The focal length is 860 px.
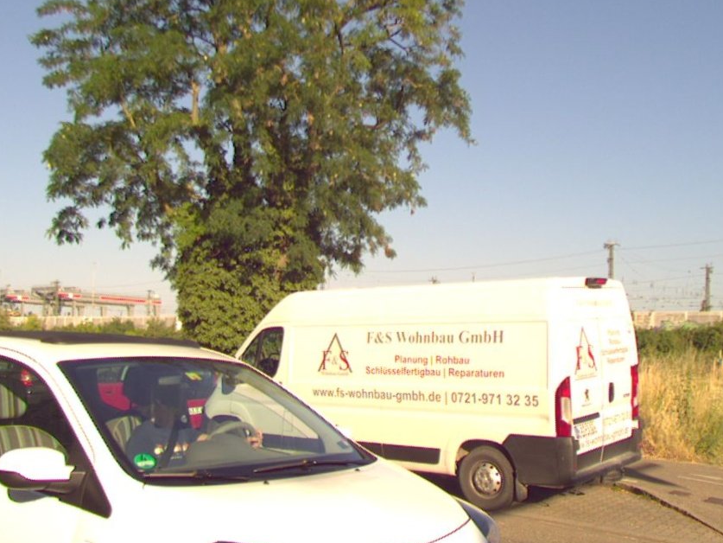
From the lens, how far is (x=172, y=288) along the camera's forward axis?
25607 mm

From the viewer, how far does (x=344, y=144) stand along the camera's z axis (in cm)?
2004

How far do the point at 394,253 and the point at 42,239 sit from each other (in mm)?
8893

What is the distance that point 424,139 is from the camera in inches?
1036

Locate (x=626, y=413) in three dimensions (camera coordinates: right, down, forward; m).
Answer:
(3.04, 1.59, 10.01)

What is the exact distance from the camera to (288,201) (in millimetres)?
21038

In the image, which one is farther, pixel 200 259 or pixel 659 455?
pixel 200 259

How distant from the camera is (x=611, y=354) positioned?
960cm

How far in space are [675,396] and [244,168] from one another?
10.6 metres

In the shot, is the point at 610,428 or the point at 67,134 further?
the point at 67,134

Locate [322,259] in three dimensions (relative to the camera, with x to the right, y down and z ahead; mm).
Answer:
(-1062, -295, 22905)

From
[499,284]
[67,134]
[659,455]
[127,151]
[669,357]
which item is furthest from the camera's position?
[127,151]

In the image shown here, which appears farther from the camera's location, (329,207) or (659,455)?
(329,207)

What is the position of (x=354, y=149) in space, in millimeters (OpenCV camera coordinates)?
(-179, -2805, 20535)

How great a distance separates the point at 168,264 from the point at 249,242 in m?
7.01

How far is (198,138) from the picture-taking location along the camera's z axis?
67.7ft

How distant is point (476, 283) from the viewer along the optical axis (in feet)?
32.8

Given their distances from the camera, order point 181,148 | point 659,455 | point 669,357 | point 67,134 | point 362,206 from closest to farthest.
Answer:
point 659,455 < point 669,357 < point 67,134 < point 362,206 < point 181,148

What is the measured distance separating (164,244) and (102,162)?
3.86 meters

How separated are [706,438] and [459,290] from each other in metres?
5.63

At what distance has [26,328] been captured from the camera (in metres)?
4.00

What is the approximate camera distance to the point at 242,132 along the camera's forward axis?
22271 millimetres

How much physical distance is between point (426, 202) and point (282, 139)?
408 centimetres
